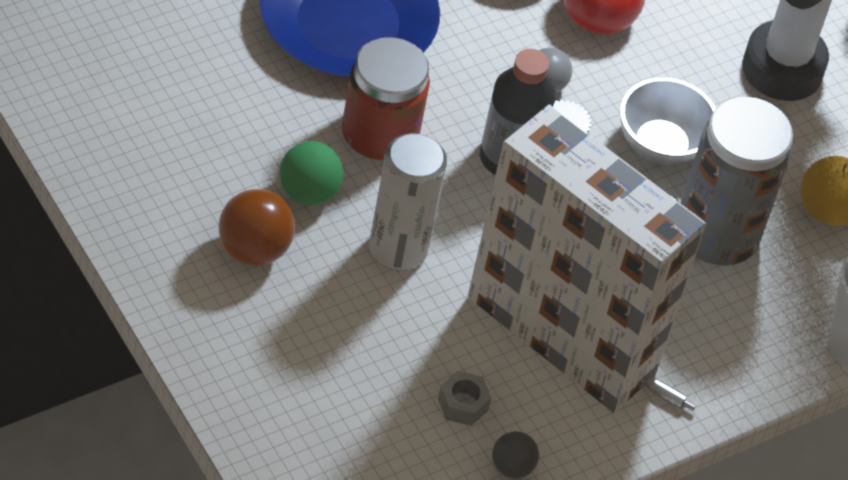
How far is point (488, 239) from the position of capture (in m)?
2.60

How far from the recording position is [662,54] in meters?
2.87

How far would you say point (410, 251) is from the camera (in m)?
2.65

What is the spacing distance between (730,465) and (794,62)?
1.02 metres

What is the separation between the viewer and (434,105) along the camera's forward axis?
280.0cm

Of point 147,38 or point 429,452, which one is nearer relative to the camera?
point 429,452

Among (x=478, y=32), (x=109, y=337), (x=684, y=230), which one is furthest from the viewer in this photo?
(x=109, y=337)

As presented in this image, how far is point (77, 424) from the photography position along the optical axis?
3.67 m

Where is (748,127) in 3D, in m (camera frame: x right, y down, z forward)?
(0.280, -0.097, 2.631)

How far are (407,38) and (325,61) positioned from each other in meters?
0.09

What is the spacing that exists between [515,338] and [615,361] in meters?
0.12

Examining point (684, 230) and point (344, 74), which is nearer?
point (684, 230)

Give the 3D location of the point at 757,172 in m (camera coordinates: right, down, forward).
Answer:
(0.287, -0.058, 2.623)

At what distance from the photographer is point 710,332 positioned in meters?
2.68

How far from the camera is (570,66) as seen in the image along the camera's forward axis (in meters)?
2.81

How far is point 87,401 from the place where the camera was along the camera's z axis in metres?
3.69

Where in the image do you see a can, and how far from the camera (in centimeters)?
(407, 201), 259.8 centimeters

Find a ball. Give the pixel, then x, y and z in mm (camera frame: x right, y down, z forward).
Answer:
[311, 173], at (-99, -58, 2669)

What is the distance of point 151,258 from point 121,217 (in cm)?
5.1
